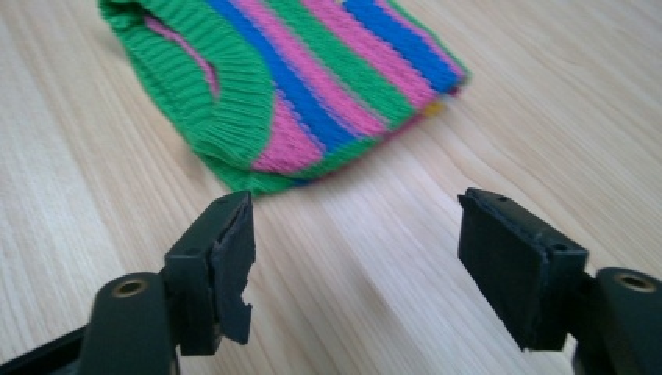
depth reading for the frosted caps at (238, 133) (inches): not in this picture
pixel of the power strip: not found
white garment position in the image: white garment not visible
depth of the garment at (313, 94) (inches): 6.9
